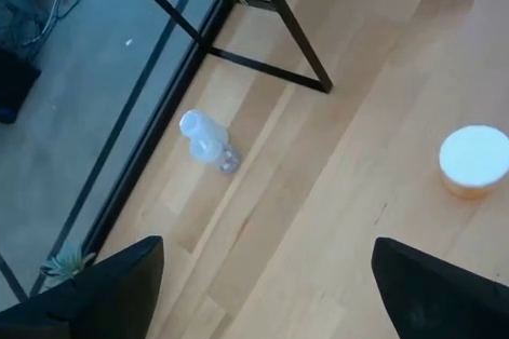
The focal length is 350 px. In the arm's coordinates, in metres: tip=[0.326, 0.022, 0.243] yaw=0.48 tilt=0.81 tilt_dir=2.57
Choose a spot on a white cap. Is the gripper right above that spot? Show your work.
White cap: pixel (478, 160)
Where the gripper would land: (373, 296)
Offset right in the image ≈ 0.090 m
Offset up in the image ≈ 0.088 m
Image right, in the arm's axes = (cos(yaw), sin(yaw)) = (cos(0.48), sin(0.48)) = (0.887, 0.462)
Image up, in the arm's axes = (-sin(yaw), cos(yaw)) = (-0.462, 0.887)
Move = offset right · image right + offset up · image up = 0.090 · (0.887, 0.462) + 0.088 · (-0.462, 0.887) = (0.039, 0.120) m
New position = tip + move = (0.326, 0.022) + (0.039, 0.120) = (0.365, 0.142) m
Distance to move = √(0.039² + 0.120²) = 0.126 m
Lined up (within 0.02 m)? 0.126 ≥ 0.02, so no
